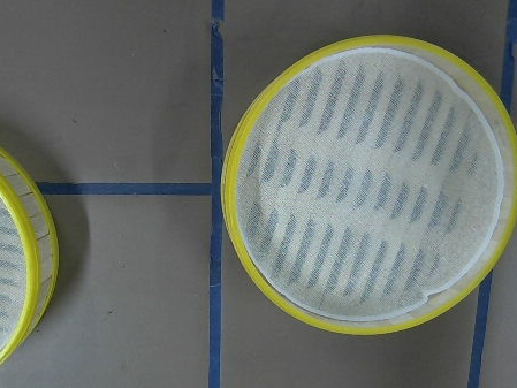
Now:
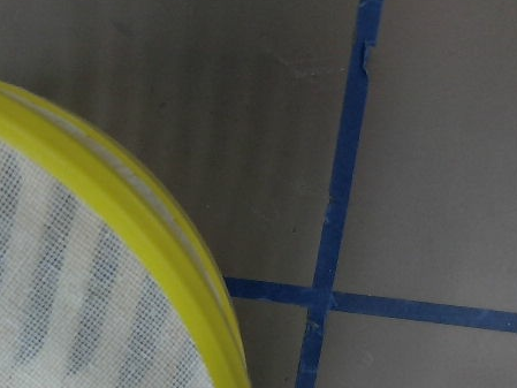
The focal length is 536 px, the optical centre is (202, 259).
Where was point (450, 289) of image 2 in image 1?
out of view
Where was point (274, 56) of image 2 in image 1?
[464, 54]
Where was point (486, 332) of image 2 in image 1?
out of view
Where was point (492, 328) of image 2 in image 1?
out of view
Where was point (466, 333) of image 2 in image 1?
out of view
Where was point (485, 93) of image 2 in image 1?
out of view
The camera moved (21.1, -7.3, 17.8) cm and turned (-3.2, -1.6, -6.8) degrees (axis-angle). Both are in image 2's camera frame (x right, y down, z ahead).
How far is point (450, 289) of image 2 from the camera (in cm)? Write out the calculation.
Same point in image 1: out of view, so can't triangulate
Estimated depth: about 26.0 cm
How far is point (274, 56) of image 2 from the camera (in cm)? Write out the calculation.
Same point in image 1: (464, 54)
Lens distortion: small
With the camera's turn undone = (464, 54) rotated by (3.2, 1.6, 6.8) degrees = (514, 51)
Disparity in x = 514 - 274 = 240 px
Pixels from centre = 514 - 202 = 312 px
Depth = (focal length * move right - pixels from centre * move ahead) / disparity = (536 * 21.1 - 312 * 17.8) / 240 = (11309.6 - 5553.6) / 240 = 5756 / 240 = 24.0 cm
